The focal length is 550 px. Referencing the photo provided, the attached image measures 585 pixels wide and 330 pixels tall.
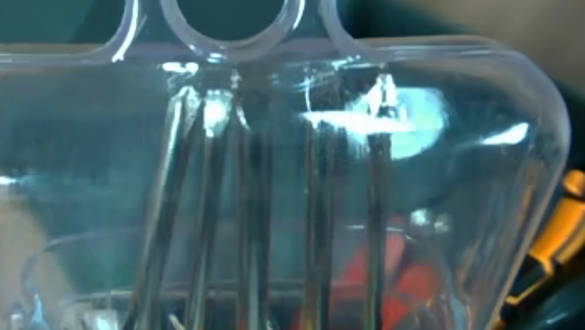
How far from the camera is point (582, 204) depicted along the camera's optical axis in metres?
0.286

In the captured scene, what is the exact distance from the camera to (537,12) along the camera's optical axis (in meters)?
0.314

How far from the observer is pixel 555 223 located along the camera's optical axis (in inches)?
11.34

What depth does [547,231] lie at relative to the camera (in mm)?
289

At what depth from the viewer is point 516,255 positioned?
29.3 cm

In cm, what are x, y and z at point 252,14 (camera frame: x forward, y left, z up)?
(33.8, 2.5, 9.3)

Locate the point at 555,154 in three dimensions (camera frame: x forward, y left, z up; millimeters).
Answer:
(298, -137, 6)

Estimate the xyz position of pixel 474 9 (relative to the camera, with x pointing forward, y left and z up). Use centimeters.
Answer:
(31.9, -10.3, 8.8)

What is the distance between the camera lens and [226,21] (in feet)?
1.118

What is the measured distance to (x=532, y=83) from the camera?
0.299 m

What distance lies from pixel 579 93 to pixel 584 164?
0.042 metres

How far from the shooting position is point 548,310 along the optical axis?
10.80 inches

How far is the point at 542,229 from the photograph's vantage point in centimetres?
29.1
